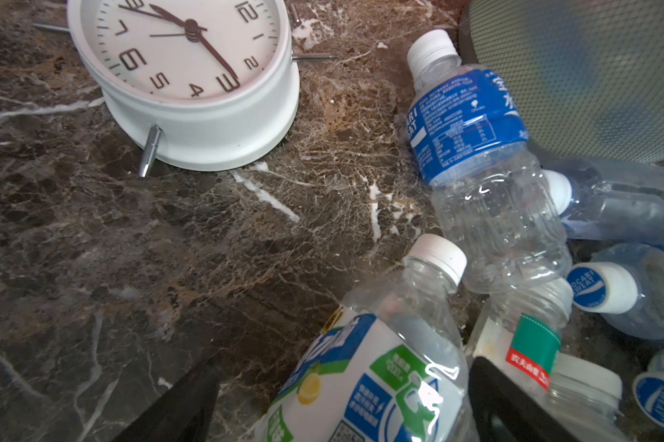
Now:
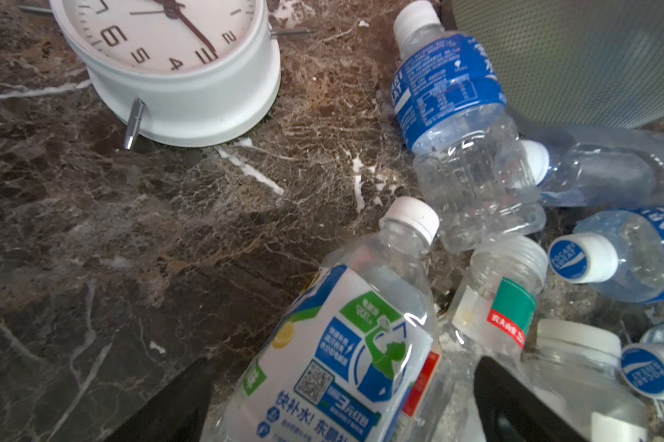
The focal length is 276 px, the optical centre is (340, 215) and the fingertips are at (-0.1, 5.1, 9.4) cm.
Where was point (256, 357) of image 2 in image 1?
[277, 406]
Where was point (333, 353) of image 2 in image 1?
[363, 413]
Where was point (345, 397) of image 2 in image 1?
out of view
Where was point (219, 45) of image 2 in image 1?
[241, 71]
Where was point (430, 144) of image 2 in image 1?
[447, 183]
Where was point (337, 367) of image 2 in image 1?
[367, 428]
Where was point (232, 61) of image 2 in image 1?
[255, 91]
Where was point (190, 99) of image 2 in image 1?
[208, 126]
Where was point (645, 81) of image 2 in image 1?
[663, 117]
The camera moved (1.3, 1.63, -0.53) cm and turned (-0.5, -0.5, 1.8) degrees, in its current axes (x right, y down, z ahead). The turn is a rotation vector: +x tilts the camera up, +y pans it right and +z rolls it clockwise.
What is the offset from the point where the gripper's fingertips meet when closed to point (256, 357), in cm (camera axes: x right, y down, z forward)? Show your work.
Same point in image 1: (277, 406)
Lens distortion: small
Corrected for the turn = (277, 406) rotated by (0.5, 0.5, -1.8) degrees = (286, 404)
Parallax in y = 404 − 357 = 47 px
Pixels from centre = 404 − 215 = 189 px
Depth = (focal length × move down − pixels from centre × move ahead) ÷ parallax = (276 × 1.63 − 189 × (-0.53)) ÷ 47 = (449.88 − (-100.17)) ÷ 47 = 550.05 ÷ 47 = 11.7 cm
Right of the camera ≈ -3.6 cm
Down from the camera ≈ 5.6 cm
Offset = (right, down, depth) − fingertips = (-3.6, 5.6, 11.7) − (-0.1, 5.1, 9.4) = (-3.5, 0.5, 2.3) cm
If I closed now, would that point be between the fingertips? no
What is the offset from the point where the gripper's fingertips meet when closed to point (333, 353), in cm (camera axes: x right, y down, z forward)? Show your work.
Same point in image 1: (363, 413)
Lens distortion: small
Corrected for the turn = (363, 413) rotated by (0.5, 0.5, -1.8) degrees = (371, 409)
Parallax in y = 409 − 353 = 56 px
Pixels from centre = 409 − 215 = 194 px
Depth = (focal length × move down − pixels from centre × move ahead) ÷ parallax = (276 × 1.63 − 194 × (-0.53)) ÷ 56 = (449.88 − (-102.82)) ÷ 56 = 552.7 ÷ 56 = 9.9 cm
Right of the camera ≈ -0.3 cm
Down from the camera ≈ 4.7 cm
Offset = (right, down, depth) − fingertips = (-0.3, 4.7, 9.9) − (-0.1, 5.1, 9.4) = (-0.2, -0.4, 0.5) cm
If I closed now, would that point be between the fingertips? maybe
